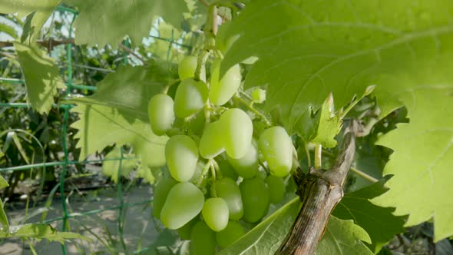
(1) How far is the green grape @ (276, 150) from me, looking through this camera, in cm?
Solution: I'd say 28.2 centimetres.
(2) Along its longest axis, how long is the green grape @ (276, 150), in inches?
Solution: Roughly 0.9 inches.
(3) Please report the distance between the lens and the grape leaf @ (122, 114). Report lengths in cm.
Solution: I'd estimate 39.0 centimetres.
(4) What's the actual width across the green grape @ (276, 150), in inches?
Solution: 0.5 inches
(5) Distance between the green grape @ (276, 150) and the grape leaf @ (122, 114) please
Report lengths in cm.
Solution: Roughly 14.1 centimetres.
